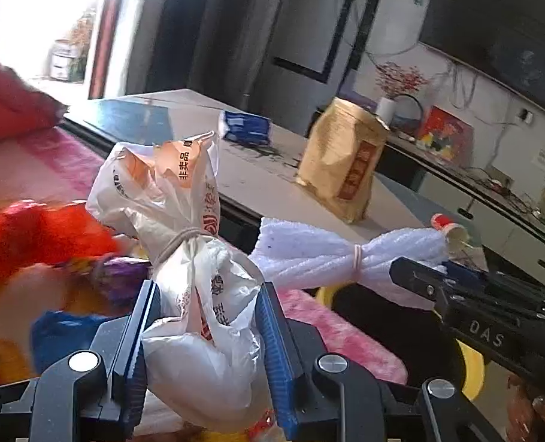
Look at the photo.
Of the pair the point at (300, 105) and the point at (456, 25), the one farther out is the point at (300, 105).
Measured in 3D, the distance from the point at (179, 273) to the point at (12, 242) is 7.5 in.
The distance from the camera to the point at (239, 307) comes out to 4.7 in.
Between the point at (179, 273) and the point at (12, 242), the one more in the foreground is the point at (179, 273).
